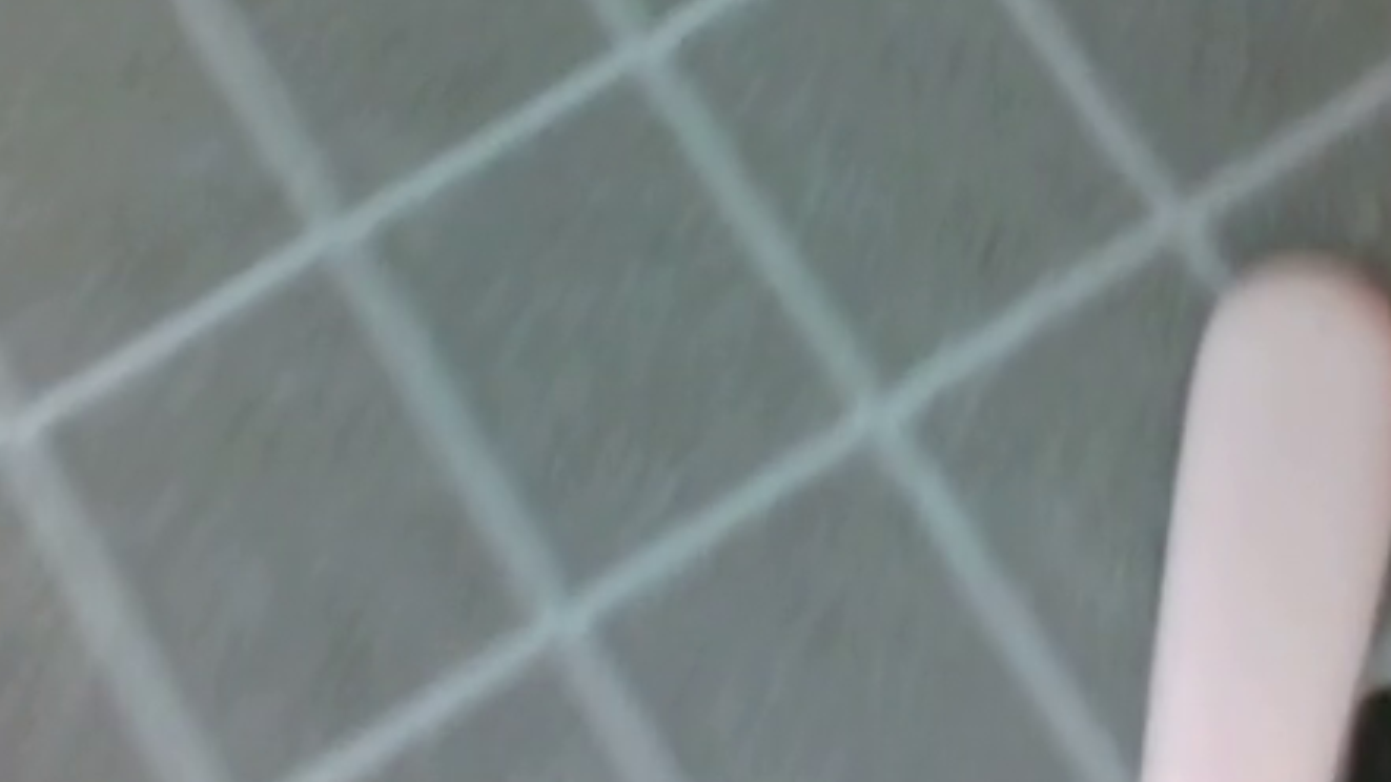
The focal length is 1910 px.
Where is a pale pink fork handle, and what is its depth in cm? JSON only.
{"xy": [1304, 402], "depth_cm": 20.5}
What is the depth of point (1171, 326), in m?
0.216
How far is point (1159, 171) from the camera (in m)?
0.220
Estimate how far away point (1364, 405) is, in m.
0.205
